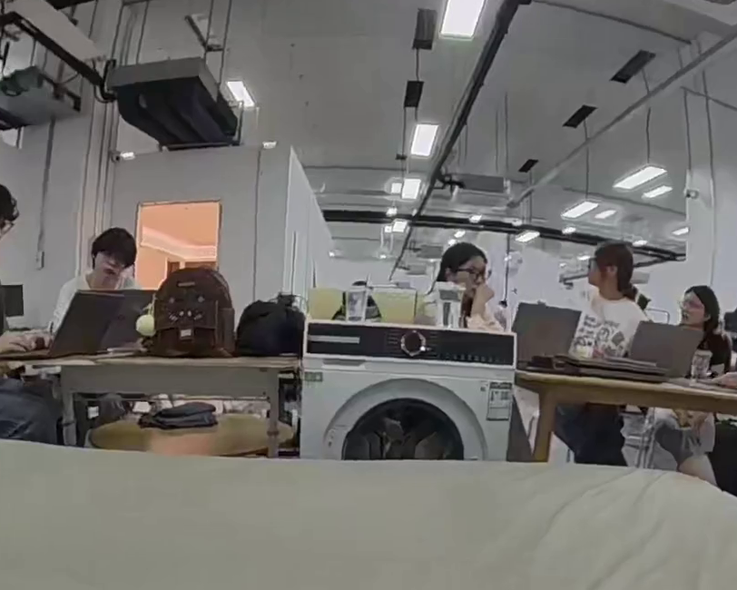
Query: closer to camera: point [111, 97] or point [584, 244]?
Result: point [111, 97]
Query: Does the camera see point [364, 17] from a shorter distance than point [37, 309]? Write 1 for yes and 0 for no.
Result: 0
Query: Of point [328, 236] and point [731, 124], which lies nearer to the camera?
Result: point [731, 124]
